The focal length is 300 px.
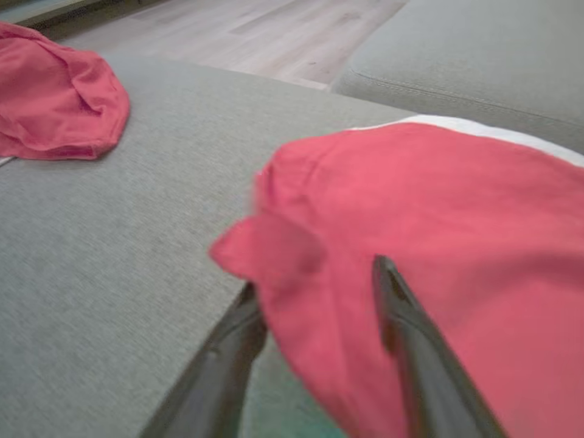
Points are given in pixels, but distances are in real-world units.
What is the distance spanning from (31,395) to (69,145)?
172mm

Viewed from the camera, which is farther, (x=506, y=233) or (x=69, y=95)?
(x=69, y=95)

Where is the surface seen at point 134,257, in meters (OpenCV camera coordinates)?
(-0.088, 0.022, 0.174)

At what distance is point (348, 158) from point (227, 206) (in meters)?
0.082

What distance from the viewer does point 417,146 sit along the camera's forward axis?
0.154 m

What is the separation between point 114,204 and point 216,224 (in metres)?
0.075

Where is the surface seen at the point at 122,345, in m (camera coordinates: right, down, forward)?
(-0.078, 0.058, 0.140)

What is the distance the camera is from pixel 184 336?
139 millimetres

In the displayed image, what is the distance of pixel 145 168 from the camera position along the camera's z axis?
0.753 ft

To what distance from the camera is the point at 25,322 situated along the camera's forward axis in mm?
156

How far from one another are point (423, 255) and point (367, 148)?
7.0 cm

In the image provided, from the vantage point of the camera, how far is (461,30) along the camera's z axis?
0.455m

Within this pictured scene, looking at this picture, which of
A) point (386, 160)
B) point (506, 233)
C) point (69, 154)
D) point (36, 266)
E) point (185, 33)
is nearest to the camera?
point (506, 233)

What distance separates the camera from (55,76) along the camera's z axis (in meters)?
0.305

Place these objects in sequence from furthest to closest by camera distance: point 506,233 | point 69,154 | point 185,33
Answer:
point 185,33 > point 69,154 > point 506,233

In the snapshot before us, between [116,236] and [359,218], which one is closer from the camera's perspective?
[359,218]

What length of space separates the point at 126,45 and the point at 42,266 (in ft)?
5.858

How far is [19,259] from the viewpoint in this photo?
18.4cm

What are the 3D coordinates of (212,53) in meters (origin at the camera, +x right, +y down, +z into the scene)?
(-0.354, -0.741, 1.441)

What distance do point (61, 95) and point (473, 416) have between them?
37.3 centimetres

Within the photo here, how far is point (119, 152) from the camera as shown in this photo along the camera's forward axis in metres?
0.247

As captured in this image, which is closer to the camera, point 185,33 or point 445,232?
point 445,232

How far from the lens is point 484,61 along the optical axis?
0.393 m
